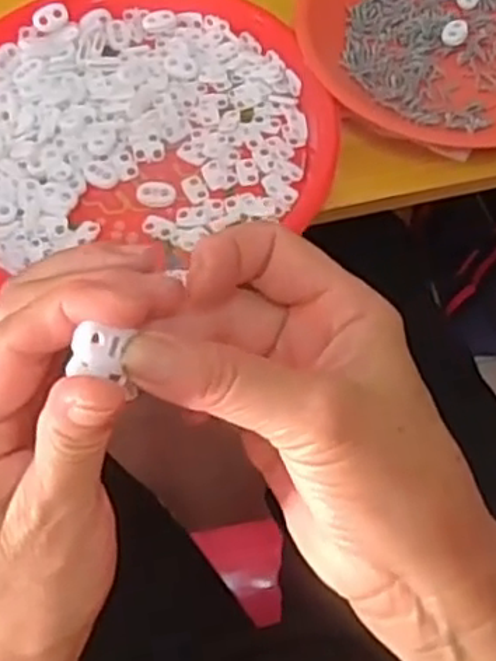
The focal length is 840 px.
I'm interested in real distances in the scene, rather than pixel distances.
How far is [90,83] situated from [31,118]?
0.043m

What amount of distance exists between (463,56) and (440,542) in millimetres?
367

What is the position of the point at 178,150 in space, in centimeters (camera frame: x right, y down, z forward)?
(-4.1, -10.8, 49.2)

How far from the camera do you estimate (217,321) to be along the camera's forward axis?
0.271 meters

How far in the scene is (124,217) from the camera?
0.478 meters

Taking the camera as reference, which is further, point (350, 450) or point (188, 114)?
point (188, 114)

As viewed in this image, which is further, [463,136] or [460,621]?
[463,136]

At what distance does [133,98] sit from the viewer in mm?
503

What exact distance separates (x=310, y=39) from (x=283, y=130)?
0.059 metres

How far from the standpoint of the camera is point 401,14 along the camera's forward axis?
1.744ft

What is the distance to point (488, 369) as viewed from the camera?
100.9cm

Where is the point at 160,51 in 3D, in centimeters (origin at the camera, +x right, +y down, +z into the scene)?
(-5.6, -17.8, 52.0)

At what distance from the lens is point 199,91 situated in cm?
50.8

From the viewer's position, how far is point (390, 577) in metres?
0.255

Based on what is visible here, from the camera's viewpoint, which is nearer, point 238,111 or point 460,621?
point 460,621

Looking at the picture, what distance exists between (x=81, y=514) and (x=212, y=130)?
298 mm

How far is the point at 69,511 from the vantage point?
0.254 metres

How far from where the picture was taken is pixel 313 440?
0.239 m

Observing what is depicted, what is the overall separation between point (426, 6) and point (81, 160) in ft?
0.824

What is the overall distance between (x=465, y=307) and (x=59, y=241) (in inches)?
22.35

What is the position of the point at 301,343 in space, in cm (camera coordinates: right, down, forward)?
(1.8, 0.4, 27.6)
